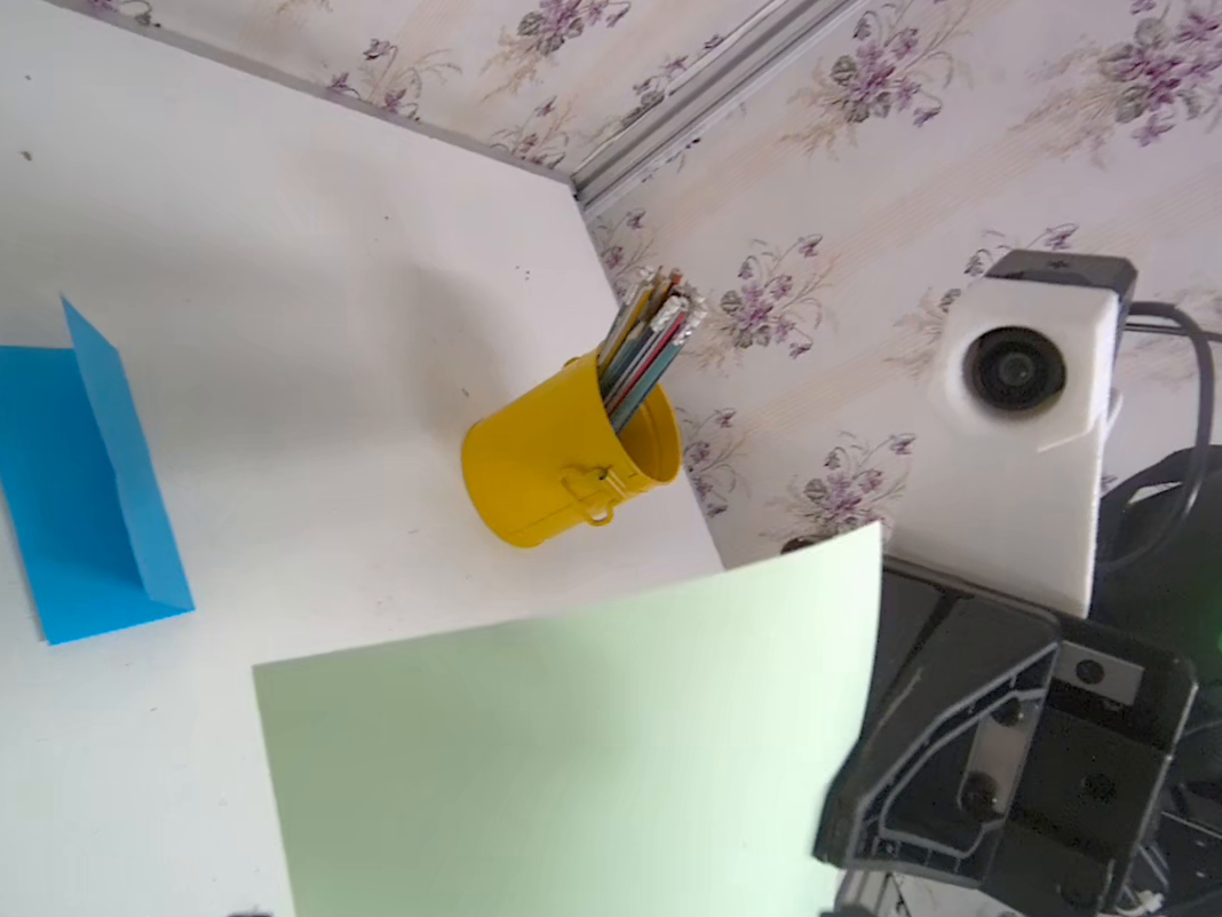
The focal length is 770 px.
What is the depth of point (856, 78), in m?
0.75
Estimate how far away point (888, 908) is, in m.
0.82
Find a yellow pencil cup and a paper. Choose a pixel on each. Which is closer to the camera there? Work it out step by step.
Yellow pencil cup: pixel (547, 467), depth ≈ 47.7 cm
Paper: pixel (58, 414), depth ≈ 32.4 cm
Comparison: 32.4 < 47.7
Answer: paper
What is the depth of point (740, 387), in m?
0.85
